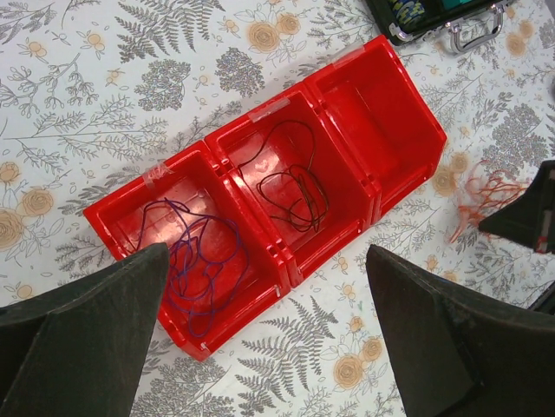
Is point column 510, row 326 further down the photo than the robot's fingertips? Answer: yes
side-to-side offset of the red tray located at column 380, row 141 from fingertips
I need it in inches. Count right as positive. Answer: +5.7
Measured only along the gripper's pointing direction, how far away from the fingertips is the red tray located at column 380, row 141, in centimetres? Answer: 28.2
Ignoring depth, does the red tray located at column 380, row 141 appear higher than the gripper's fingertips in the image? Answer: yes
